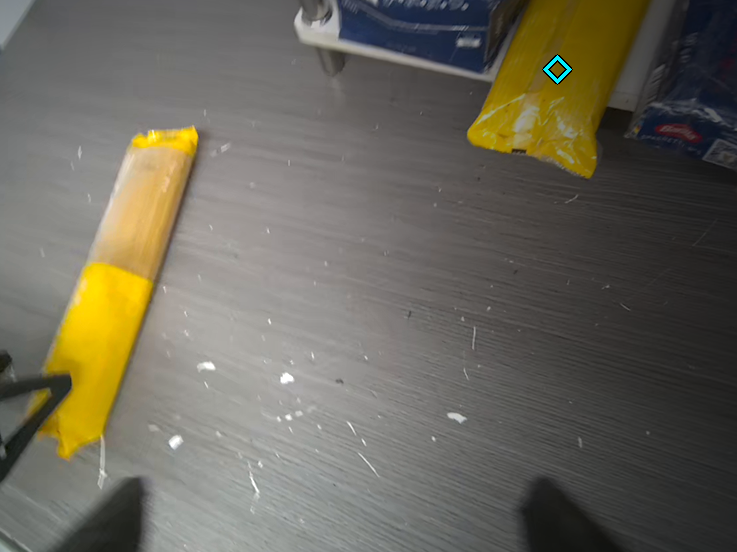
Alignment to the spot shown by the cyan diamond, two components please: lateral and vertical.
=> 6.0 inches to the right, then 2.0 inches up.
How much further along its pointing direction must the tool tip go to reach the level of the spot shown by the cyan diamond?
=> About 10.2 inches.
